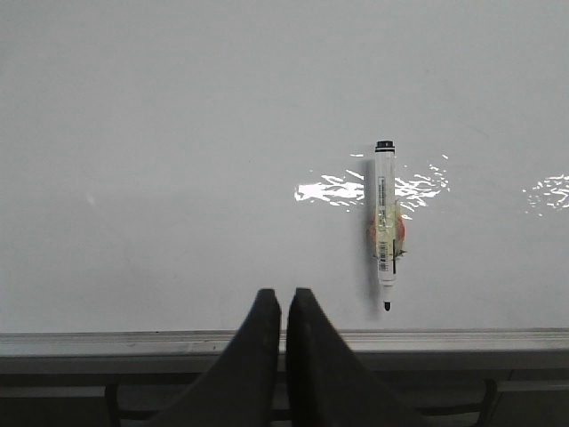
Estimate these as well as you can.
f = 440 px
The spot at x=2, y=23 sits 37 cm from the camera.
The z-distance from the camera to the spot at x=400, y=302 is 37 cm.
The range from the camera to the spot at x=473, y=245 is 37 cm.
